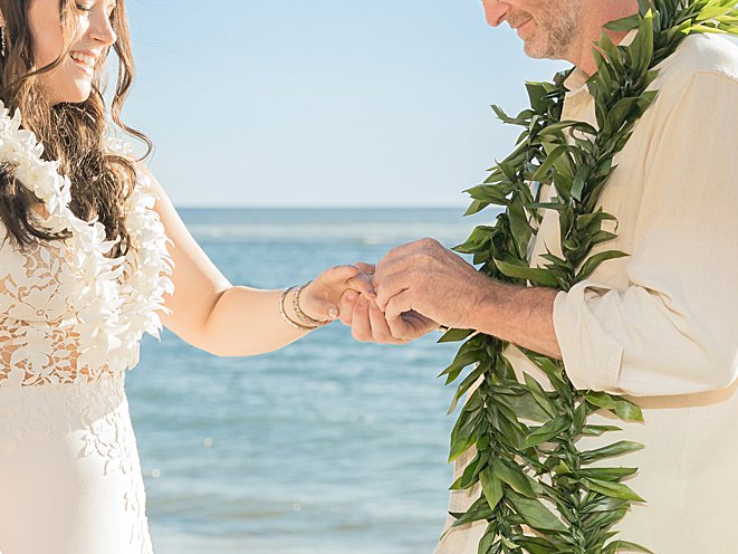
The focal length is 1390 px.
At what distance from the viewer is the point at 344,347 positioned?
22.6 meters

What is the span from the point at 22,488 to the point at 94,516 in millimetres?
162

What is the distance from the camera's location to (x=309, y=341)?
946 inches

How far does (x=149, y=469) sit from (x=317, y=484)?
1.76 m

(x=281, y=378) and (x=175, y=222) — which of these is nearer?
(x=175, y=222)

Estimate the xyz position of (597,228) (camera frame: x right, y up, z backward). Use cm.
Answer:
(44, 9, -268)

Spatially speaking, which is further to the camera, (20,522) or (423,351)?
(423,351)

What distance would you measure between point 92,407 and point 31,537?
0.98 ft

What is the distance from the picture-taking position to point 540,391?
270 centimetres

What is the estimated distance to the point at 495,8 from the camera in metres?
2.84

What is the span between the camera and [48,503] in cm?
283

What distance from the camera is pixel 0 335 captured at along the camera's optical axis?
9.39ft

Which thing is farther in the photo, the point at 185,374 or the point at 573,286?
the point at 185,374

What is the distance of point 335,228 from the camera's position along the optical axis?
77306 millimetres

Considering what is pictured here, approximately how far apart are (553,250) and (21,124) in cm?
118

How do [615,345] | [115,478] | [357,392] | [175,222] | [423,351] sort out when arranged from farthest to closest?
[423,351]
[357,392]
[175,222]
[115,478]
[615,345]

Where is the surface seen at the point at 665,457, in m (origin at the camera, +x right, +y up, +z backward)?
(0.55, -0.33, -2.60)

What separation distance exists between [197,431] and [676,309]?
13.1 meters

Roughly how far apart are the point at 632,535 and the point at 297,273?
4118cm

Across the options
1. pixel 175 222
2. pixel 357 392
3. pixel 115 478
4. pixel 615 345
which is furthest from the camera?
pixel 357 392

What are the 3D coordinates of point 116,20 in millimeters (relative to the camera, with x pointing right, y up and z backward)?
(-592, 601, -3230)

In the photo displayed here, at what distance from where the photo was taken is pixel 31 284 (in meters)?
2.86

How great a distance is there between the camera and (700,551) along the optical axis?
2587 millimetres
